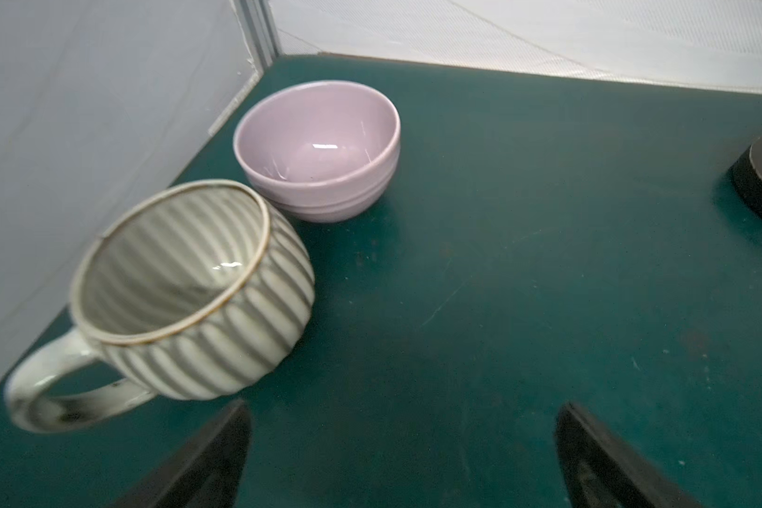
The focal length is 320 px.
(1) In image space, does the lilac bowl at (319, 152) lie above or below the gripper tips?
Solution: above
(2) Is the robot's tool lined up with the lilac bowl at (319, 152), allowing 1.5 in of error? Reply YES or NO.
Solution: NO
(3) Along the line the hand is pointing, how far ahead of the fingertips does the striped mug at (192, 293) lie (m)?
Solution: 0.091
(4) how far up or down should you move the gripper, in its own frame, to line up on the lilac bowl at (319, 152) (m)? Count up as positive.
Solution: 0.032
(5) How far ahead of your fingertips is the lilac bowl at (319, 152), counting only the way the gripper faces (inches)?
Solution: 8.2
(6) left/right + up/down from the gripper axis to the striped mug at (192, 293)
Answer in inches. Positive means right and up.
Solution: (-4.9, -0.8)
